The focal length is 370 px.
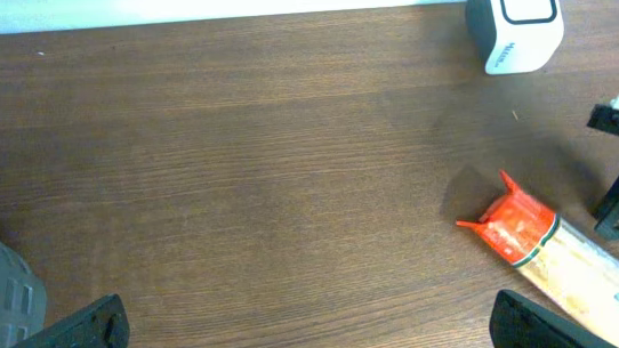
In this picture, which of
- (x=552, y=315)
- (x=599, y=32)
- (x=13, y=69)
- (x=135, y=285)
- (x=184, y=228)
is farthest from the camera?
(x=599, y=32)

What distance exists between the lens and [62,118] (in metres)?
0.423

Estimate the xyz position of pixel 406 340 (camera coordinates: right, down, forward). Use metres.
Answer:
(0.089, 0.155, 0.338)

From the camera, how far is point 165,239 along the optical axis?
1.208ft

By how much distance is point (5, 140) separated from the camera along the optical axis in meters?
0.406

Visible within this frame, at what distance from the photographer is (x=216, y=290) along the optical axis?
349mm

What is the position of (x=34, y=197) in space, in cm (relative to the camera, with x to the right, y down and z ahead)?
(-28.2, 2.5, 37.9)

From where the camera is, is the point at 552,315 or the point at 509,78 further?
the point at 509,78

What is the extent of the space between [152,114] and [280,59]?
0.561 feet

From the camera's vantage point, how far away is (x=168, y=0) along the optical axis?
1.567 feet

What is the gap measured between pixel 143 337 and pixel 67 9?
1.334 ft

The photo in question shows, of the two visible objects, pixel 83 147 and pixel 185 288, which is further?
pixel 83 147

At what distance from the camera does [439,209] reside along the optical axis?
1.312 feet

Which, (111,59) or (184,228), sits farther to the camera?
(111,59)

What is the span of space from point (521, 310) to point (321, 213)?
0.310 meters

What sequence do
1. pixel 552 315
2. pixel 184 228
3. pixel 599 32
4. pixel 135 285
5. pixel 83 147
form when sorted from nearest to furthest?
pixel 552 315 → pixel 135 285 → pixel 184 228 → pixel 83 147 → pixel 599 32

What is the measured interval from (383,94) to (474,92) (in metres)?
0.121

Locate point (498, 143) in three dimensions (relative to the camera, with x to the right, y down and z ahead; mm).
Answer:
(227, -37, 443)

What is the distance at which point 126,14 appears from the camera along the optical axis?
0.482 metres

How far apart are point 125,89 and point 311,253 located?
29.6 cm

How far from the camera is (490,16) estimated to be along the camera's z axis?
45.3 centimetres

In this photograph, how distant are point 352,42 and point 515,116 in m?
0.230

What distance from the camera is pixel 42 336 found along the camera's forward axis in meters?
0.070
